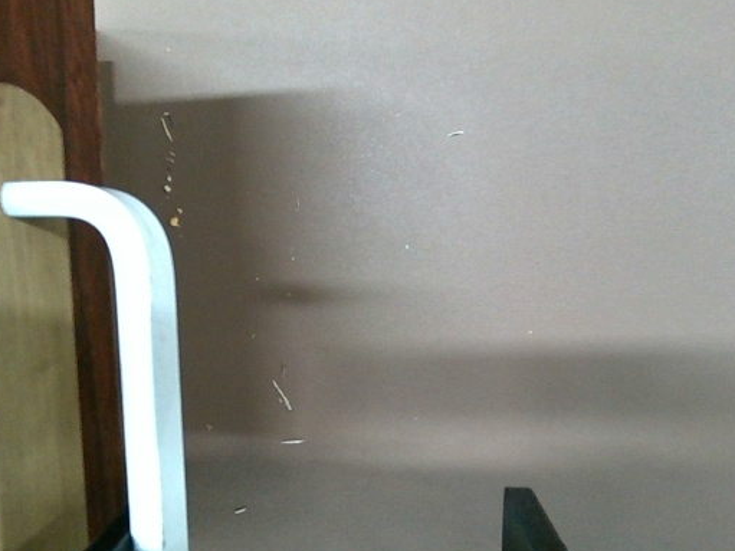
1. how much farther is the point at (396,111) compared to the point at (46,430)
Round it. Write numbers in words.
eleven centimetres
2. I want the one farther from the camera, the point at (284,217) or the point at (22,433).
the point at (284,217)
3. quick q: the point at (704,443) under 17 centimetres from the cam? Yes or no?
no
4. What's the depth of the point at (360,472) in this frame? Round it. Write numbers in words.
twenty-seven centimetres
